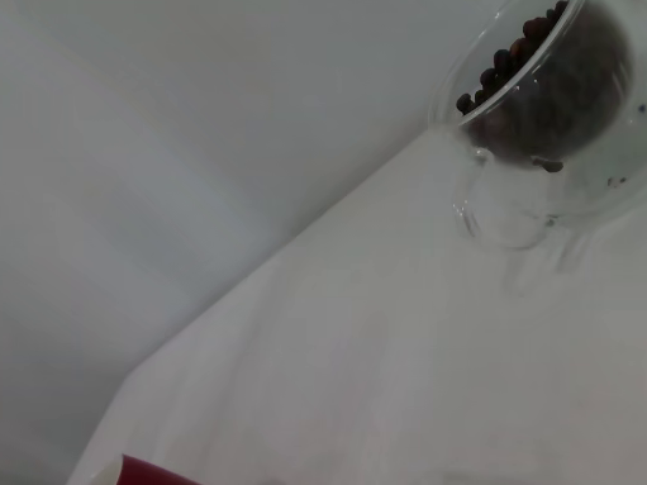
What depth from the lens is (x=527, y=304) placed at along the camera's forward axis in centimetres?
32.9

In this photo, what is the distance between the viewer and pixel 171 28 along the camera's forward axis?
0.610 meters

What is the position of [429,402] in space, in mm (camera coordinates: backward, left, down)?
(-348, -48, 72)

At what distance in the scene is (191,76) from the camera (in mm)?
639

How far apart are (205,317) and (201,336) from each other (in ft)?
0.128

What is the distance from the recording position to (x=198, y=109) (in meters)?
0.663

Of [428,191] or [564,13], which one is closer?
[564,13]

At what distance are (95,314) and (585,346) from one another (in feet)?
2.460

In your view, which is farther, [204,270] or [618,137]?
[204,270]

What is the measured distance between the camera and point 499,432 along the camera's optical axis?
293 mm

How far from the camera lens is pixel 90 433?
1162mm

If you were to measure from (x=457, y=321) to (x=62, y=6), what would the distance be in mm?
436

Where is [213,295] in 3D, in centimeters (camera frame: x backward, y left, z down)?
(-84.4, 12.1, 5.8)

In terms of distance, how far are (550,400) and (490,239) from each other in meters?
0.123

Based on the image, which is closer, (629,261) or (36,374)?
(629,261)

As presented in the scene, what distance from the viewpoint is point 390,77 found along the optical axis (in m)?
0.588

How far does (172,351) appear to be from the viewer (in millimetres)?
870
